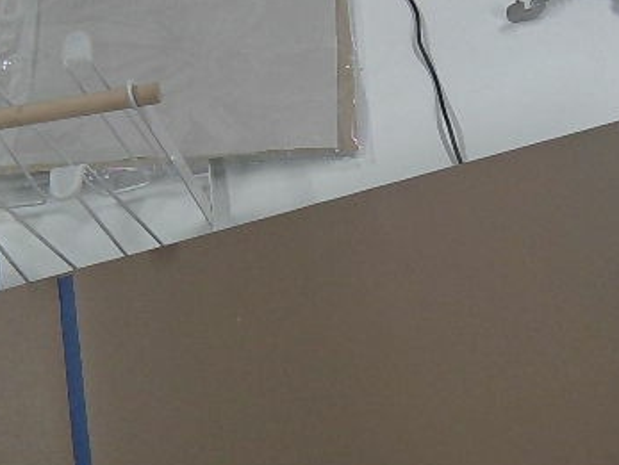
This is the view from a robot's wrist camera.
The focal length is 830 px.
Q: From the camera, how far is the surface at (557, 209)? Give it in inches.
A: 20.6
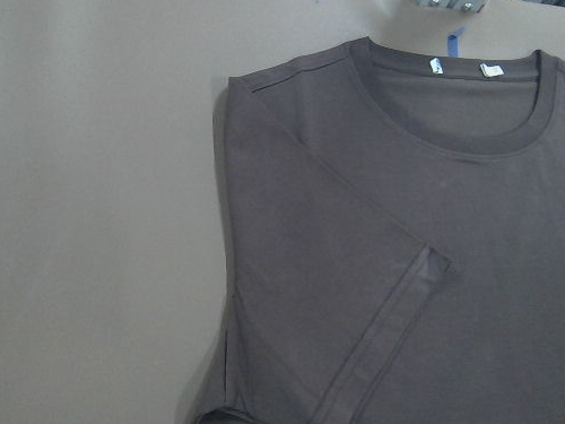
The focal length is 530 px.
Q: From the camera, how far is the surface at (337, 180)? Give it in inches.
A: 16.1
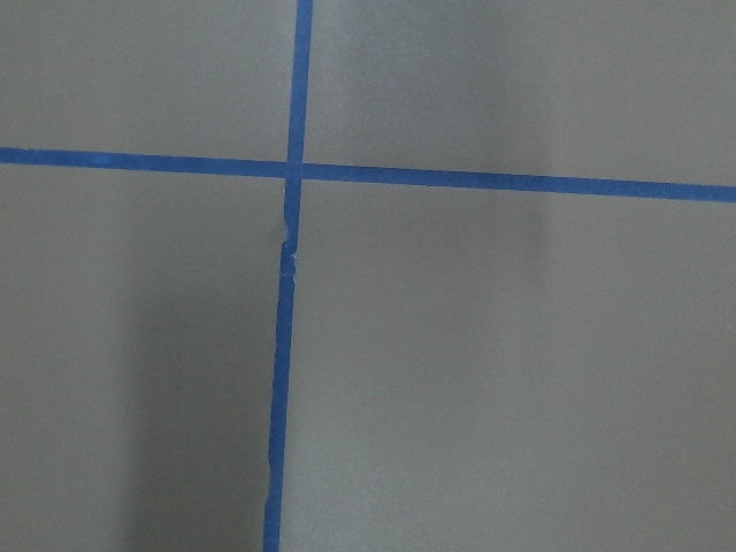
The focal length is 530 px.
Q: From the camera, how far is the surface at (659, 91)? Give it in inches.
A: 13.4
